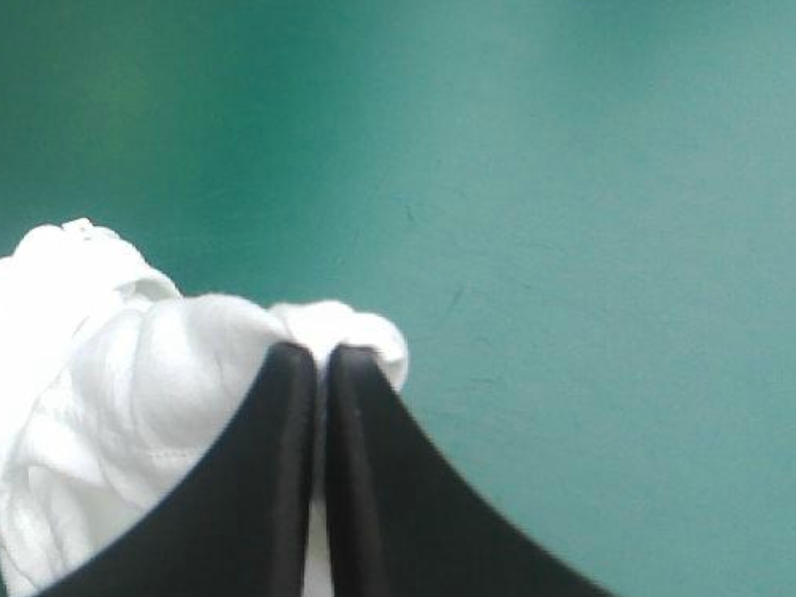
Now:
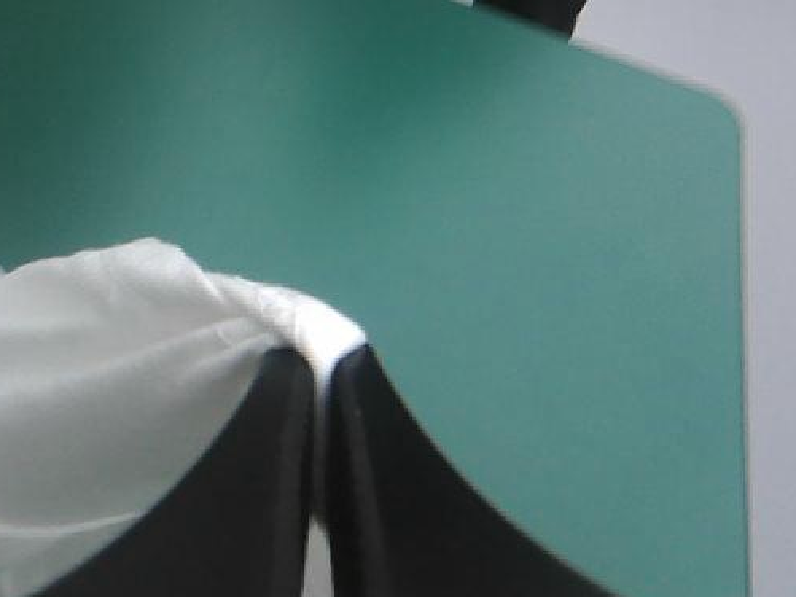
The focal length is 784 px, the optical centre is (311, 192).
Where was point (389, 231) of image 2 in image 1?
[681, 90]
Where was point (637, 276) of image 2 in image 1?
out of view
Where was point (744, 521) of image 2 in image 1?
out of view
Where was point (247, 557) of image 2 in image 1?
on the gripper
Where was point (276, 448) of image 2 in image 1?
on the gripper
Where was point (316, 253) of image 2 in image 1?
[583, 127]
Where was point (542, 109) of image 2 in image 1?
out of view
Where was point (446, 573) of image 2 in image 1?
on the gripper
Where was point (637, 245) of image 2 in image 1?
out of view
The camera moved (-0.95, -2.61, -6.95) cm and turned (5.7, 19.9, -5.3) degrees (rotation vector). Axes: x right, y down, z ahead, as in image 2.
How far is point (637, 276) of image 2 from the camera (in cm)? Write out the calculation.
Same point in image 1: out of view, so can't triangulate
Estimated depth ≈ 58.8 cm
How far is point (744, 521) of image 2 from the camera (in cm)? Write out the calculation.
Same point in image 1: out of view, so can't triangulate
Estimated depth ≈ 51.5 cm
